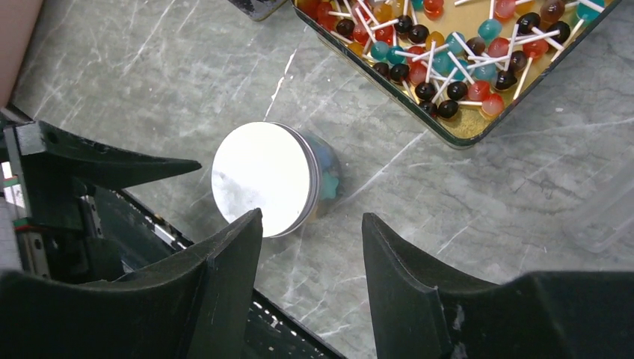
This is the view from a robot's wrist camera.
Q: What's the spacing between the jaw tips and the lid near (260,173)?
A: 3.5 in
